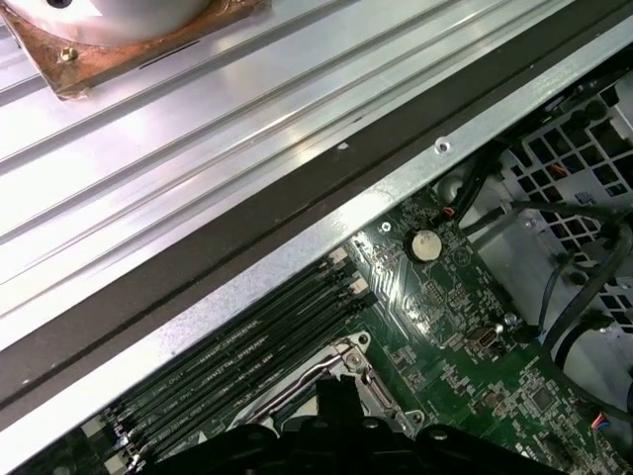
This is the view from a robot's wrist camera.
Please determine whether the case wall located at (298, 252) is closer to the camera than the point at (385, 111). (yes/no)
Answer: Yes.
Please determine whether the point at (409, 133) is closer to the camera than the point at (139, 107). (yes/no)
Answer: Yes.
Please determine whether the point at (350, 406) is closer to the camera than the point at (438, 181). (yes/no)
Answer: Yes.
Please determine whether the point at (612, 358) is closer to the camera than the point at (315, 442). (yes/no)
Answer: No.
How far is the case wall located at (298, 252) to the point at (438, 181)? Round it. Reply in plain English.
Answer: approx 22 cm
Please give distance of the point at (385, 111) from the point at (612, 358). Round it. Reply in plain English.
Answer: Approximately 24 cm.
